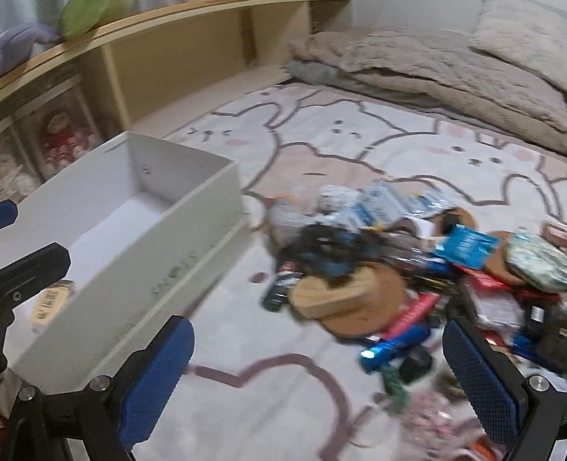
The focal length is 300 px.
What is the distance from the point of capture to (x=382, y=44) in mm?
701

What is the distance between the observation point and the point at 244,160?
564 mm

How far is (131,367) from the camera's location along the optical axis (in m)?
0.078

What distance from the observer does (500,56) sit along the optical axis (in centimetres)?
59.6

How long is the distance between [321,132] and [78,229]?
511 millimetres

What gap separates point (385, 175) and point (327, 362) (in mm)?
346

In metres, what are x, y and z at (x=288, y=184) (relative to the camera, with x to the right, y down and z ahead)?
(0.008, -0.077, 0.504)

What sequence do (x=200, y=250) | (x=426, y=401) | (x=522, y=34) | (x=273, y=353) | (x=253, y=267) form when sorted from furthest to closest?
(x=522, y=34)
(x=253, y=267)
(x=200, y=250)
(x=273, y=353)
(x=426, y=401)

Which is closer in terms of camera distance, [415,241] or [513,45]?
[415,241]

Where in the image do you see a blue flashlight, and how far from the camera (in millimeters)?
[395,345], 266 millimeters

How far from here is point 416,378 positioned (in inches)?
9.49

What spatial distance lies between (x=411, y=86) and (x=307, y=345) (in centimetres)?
70.1

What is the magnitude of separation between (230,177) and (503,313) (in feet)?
1.077

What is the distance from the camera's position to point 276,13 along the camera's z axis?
0.876m

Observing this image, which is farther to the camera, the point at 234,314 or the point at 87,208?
the point at 87,208

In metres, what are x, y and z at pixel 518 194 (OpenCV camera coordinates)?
(0.409, -0.065, 0.415)

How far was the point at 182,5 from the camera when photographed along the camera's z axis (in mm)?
501

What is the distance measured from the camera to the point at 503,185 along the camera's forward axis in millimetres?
440
